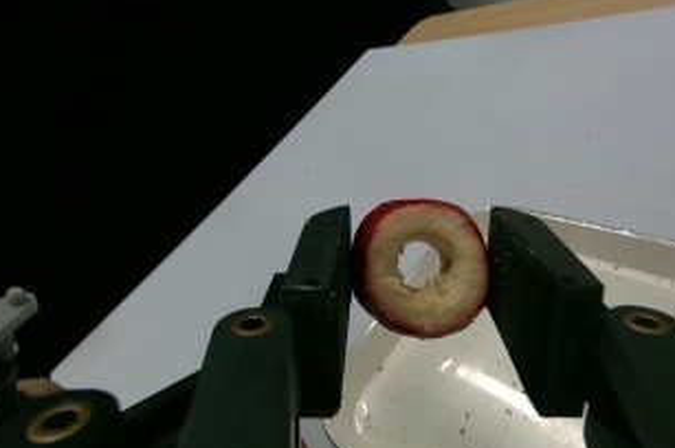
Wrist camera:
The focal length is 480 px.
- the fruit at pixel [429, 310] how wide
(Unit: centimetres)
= 2.3
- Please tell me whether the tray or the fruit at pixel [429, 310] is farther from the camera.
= tray
